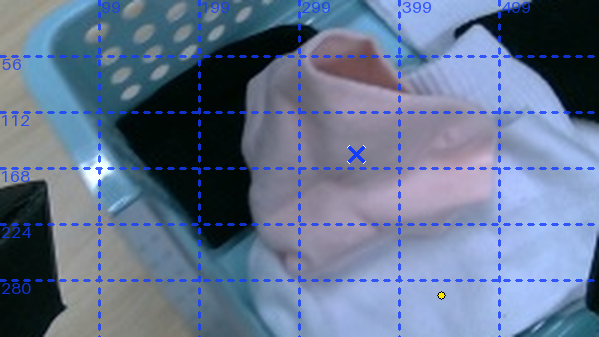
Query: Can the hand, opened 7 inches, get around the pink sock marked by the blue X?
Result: yes
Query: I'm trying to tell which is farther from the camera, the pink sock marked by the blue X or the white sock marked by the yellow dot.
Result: white sock
